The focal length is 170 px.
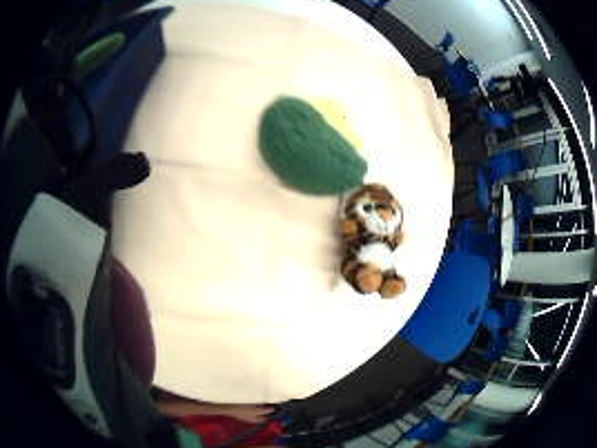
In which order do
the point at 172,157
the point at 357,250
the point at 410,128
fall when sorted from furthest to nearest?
the point at 410,128, the point at 357,250, the point at 172,157

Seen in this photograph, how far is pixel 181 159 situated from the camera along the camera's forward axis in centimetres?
15.7

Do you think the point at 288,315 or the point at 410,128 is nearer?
the point at 288,315

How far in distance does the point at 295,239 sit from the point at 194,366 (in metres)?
0.251

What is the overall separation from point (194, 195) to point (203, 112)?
0.315 ft

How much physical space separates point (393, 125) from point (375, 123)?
2.26 inches

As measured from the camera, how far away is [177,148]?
0.148 m

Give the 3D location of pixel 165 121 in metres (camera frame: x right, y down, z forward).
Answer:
(-0.132, -0.104, 0.122)

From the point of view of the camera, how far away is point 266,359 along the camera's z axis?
0.209 meters

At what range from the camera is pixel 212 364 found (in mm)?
182

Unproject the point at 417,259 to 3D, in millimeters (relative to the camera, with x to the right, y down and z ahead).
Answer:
(271, 79, 326)

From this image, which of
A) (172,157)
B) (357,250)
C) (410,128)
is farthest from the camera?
(410,128)

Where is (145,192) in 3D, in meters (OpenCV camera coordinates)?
(-0.180, -0.038, 0.152)

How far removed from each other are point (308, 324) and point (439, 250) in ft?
1.325

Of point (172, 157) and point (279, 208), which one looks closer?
point (172, 157)

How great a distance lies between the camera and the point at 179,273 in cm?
17.6

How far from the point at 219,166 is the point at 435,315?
2.539 ft

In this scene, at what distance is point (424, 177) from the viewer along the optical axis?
332mm

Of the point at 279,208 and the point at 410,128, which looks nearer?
the point at 279,208

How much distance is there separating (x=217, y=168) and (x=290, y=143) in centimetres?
9.2

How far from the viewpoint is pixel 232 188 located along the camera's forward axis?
196mm

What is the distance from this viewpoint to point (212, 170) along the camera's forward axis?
0.593 feet

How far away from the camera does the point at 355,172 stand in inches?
7.10
